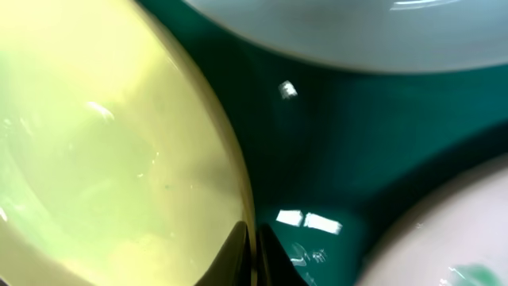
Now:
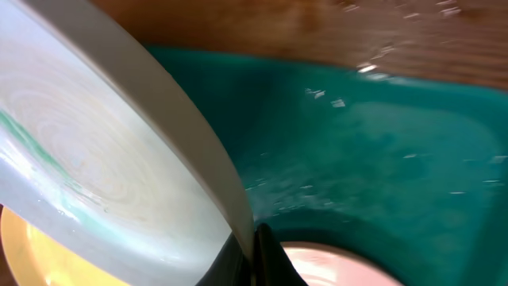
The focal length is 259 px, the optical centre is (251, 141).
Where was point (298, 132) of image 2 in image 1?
out of view
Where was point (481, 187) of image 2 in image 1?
out of view
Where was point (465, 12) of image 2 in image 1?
out of view
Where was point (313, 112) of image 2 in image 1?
out of view
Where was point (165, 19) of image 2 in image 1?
out of view
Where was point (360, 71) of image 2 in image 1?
out of view
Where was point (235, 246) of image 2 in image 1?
on the gripper
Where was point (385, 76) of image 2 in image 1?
out of view
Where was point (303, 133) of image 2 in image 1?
out of view
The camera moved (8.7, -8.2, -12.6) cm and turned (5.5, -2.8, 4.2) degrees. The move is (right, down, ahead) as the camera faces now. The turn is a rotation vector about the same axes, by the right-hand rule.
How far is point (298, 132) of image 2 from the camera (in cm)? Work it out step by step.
Same point in image 1: out of view, so can't triangulate
Estimated depth ≈ 17.7 cm
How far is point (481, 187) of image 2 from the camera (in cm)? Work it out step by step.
Same point in image 1: out of view, so can't triangulate
Estimated depth ≈ 15.4 cm
